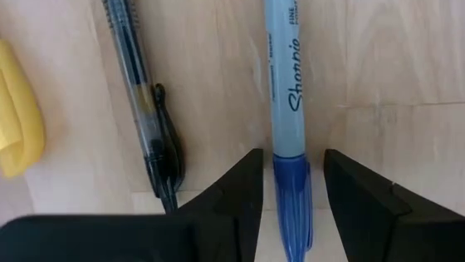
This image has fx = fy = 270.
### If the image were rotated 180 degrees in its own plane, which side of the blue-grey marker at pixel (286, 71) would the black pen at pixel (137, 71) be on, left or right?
right

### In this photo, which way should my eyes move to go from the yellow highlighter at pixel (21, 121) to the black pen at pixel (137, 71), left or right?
right

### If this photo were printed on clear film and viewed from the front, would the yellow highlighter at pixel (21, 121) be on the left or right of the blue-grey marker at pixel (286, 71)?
left

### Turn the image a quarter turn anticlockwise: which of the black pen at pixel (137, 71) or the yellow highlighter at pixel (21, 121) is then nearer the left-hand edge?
the black pen

